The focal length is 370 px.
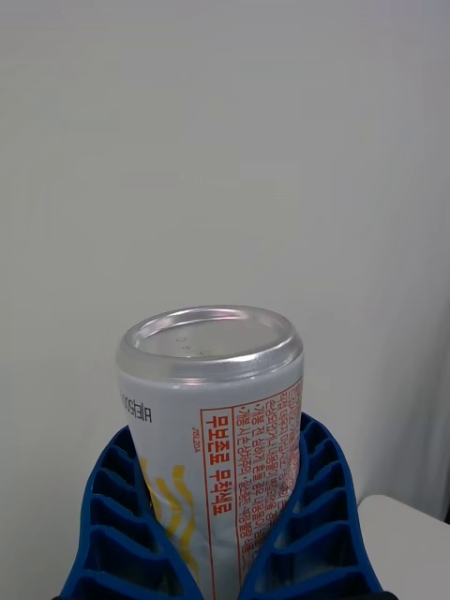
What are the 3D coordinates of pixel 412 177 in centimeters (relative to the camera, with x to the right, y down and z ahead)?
(26.0, -17.1, 50.4)

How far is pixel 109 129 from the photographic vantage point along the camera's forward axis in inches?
8.32

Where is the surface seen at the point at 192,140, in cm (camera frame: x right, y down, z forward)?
(-2.1, -11.0, 25.0)

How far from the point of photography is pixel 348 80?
36.8cm

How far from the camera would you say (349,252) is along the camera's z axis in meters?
0.424

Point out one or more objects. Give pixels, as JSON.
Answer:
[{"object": "can", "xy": [216, 431]}]

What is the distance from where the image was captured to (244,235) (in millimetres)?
300

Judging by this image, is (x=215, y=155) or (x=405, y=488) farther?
(x=405, y=488)

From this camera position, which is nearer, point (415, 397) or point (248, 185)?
point (248, 185)

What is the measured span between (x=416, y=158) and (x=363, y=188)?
0.491 ft

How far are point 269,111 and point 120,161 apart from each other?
147 millimetres

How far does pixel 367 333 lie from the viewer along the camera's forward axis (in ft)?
1.604

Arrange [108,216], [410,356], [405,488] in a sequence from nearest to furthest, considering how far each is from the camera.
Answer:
[108,216] < [410,356] < [405,488]

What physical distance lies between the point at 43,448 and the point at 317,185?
12.47 inches

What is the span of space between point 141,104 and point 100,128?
0.032 m

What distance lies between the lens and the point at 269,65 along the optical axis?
0.290 m

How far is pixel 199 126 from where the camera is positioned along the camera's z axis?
0.252 metres

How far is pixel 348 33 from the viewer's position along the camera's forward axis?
35.5 cm
